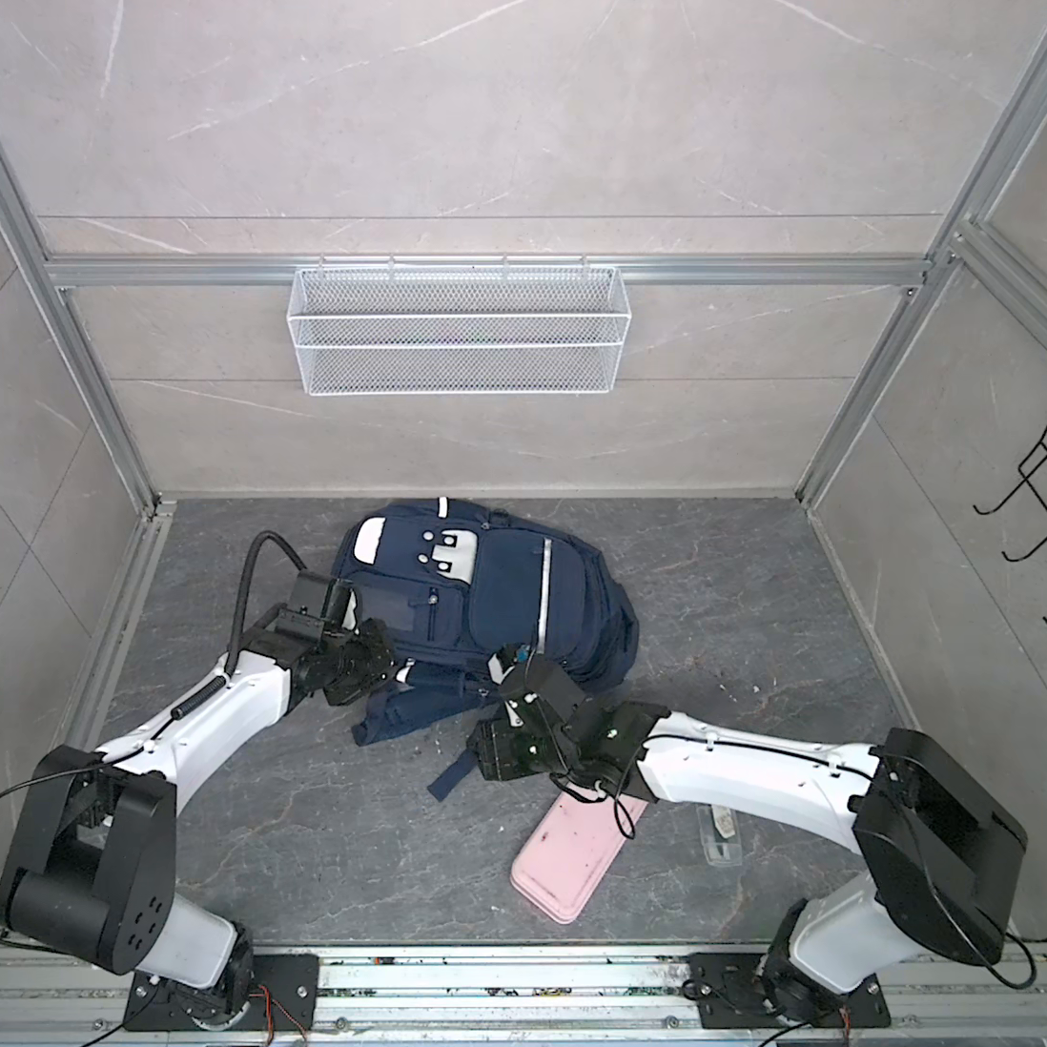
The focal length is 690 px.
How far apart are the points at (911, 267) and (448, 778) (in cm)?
92.4
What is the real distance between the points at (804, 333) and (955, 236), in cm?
20.2
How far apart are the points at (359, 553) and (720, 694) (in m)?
0.56
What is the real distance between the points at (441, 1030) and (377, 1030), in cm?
6.8
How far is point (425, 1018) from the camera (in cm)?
74.2
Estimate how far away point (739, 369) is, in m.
1.07
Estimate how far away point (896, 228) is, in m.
0.92
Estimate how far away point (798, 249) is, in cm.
93.4
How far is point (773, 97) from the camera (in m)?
0.80
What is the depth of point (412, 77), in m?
0.77
